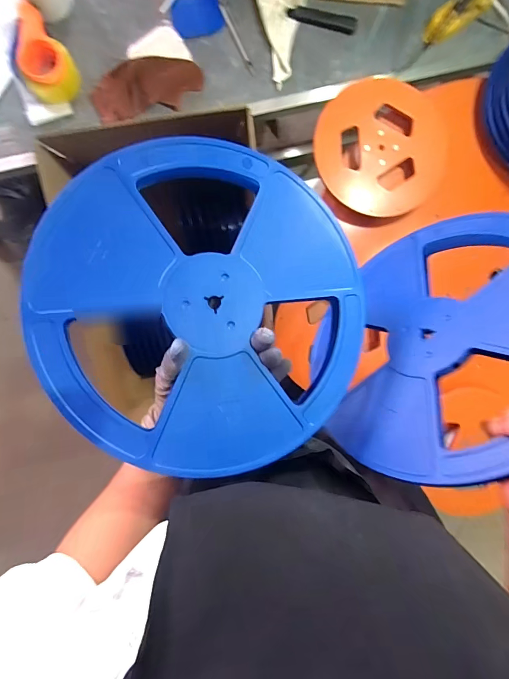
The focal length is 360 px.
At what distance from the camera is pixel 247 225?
1.212 ft

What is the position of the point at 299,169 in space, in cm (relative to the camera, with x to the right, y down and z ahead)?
(14.2, -53.3, 112.8)

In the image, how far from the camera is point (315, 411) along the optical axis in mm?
367

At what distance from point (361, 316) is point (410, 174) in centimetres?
52.6

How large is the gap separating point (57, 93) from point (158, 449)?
2.633 feet

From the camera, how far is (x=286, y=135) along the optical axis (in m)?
1.075

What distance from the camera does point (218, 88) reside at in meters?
0.806

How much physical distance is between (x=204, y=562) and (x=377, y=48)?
1.018m

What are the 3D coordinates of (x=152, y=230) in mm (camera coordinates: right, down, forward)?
(-97, -104, 342)

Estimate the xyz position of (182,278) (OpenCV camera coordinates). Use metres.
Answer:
(-0.069, -0.059, 0.345)

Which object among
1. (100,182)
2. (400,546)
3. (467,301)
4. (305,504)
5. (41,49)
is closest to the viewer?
(400,546)

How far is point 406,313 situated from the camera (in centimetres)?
44.7

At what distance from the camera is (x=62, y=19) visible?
75.9cm

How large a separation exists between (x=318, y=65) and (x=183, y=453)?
0.875 metres

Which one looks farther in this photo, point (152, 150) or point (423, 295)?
point (423, 295)

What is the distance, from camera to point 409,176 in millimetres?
754

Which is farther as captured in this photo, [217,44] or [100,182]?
[217,44]

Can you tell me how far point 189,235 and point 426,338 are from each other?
0.609 metres

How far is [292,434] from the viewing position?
361 millimetres

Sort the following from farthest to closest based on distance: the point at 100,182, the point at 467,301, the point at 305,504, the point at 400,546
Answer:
1. the point at 467,301
2. the point at 100,182
3. the point at 305,504
4. the point at 400,546

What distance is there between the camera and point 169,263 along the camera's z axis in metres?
0.345

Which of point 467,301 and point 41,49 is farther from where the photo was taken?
point 41,49

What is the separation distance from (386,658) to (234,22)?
3.426 feet
